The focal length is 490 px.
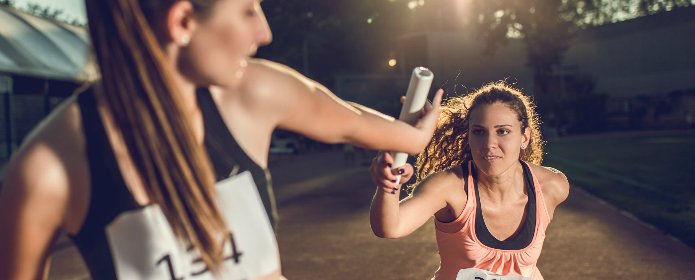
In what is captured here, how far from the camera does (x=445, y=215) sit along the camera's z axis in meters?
2.65

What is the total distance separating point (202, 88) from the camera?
1146 mm

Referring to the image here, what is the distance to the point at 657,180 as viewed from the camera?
39.4 ft

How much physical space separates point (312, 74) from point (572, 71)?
23462mm

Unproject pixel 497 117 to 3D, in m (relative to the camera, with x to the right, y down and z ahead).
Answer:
(0.81, -0.12, 2.69)

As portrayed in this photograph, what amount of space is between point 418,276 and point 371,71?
31.1m

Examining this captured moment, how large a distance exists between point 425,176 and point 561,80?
1715 inches

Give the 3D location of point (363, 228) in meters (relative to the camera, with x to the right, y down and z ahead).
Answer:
(0.25, 1.39, 7.72)

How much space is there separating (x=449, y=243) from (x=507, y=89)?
3.20 feet

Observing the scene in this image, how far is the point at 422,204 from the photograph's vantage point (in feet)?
8.14

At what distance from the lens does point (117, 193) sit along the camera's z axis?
102 centimetres

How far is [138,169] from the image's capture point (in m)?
1.01

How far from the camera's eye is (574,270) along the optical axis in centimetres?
550

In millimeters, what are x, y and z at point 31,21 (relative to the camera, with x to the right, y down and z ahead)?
(-9401, -3533, 14727)

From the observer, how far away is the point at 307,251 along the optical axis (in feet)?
21.5

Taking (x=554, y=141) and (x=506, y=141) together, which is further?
(x=554, y=141)

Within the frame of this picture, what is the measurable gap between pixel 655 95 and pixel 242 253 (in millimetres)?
41866

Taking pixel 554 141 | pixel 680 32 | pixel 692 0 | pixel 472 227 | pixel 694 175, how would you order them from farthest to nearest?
pixel 692 0 > pixel 680 32 > pixel 554 141 > pixel 694 175 > pixel 472 227

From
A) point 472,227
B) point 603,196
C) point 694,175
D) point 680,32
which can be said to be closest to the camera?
point 472,227

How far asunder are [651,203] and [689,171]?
5.70 metres

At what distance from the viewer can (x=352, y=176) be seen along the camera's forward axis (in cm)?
1450

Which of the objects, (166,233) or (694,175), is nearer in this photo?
(166,233)

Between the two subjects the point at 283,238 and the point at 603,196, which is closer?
the point at 283,238
